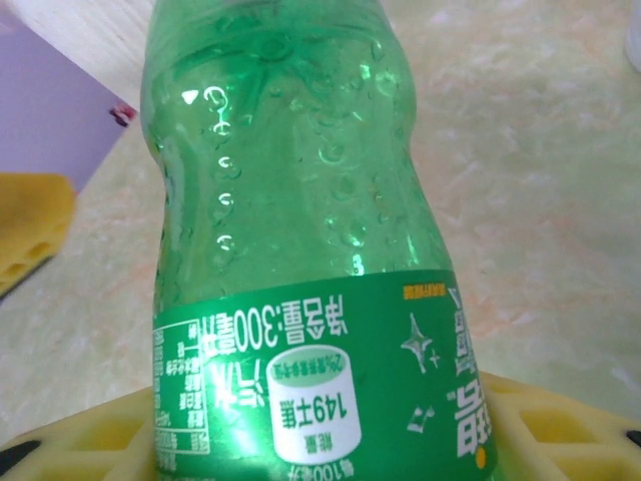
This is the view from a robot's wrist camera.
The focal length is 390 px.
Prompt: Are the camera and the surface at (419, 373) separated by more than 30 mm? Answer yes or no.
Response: Yes

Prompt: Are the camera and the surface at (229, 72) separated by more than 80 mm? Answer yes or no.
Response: No

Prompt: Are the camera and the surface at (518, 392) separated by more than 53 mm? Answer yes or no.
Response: Yes

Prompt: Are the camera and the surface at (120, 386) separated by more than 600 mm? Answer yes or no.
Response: No

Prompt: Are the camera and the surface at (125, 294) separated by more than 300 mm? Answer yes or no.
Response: Yes

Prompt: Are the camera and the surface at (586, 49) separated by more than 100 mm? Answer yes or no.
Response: Yes

